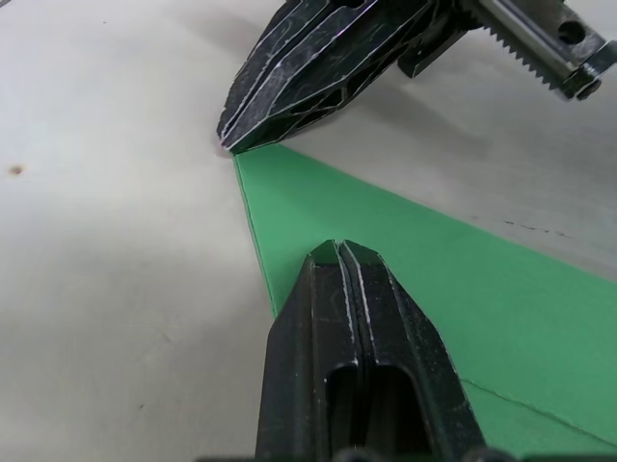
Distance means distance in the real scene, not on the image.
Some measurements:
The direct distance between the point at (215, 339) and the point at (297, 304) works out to 1.3 in.
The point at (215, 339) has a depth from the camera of 3.6 in.
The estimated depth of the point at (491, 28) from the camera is 4.1 in.
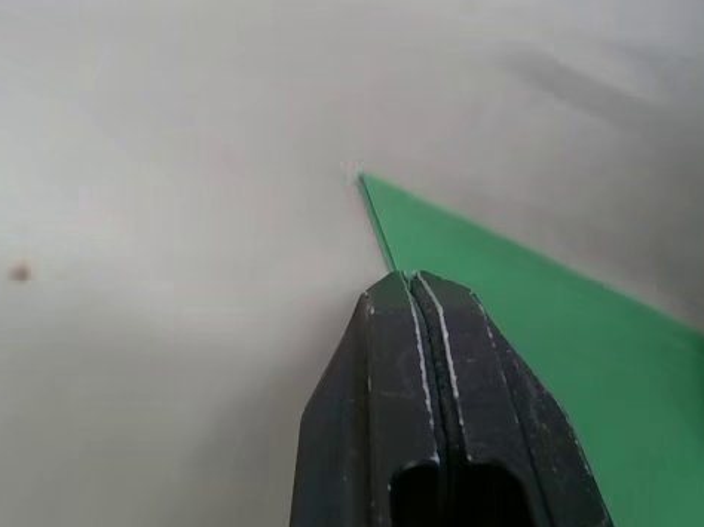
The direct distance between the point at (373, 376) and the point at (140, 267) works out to 2.2 in.
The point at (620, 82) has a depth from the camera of 5.6 in.
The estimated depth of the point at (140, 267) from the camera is 4.1 in.
